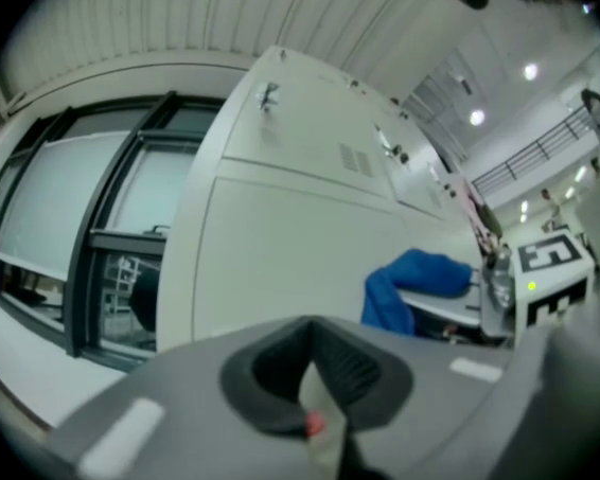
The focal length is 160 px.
The spot at 227,208 appears at a camera distance of 15.0 cm.
The camera sees the spot at 240,258 at a depth of 13.9 cm.
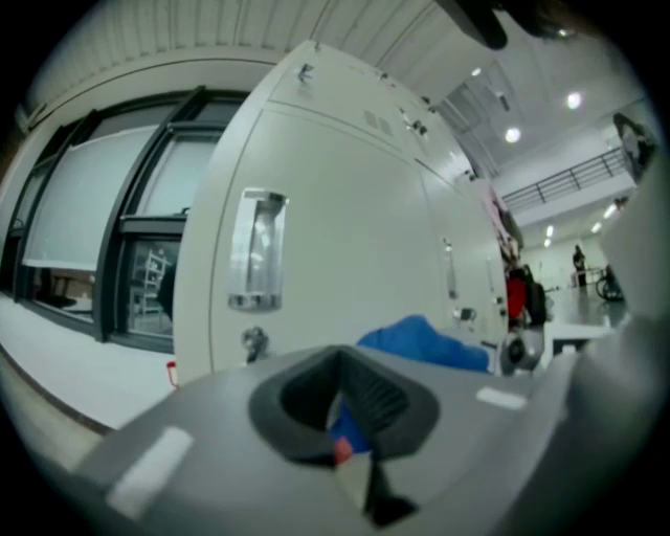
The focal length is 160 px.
The spot at 461,355 appears at a camera distance of 8.0 cm.
The camera sees the spot at 371,157 at a depth of 21.0 cm.
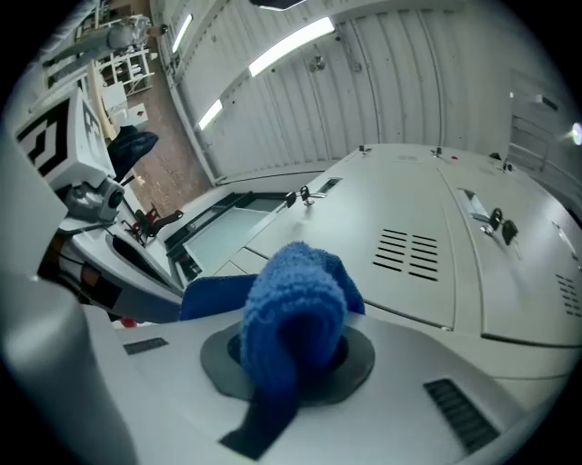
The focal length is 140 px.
The spot at 230,123 appears at a camera distance of 239.4 cm.
The camera sees the spot at 309,137 at a depth of 186.4 cm.
